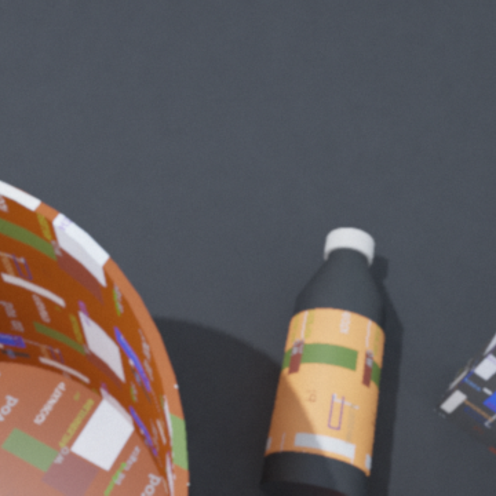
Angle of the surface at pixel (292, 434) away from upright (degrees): 51
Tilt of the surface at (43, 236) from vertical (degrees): 1
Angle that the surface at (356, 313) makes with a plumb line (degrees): 78
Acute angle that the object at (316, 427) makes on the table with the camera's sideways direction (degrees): 78
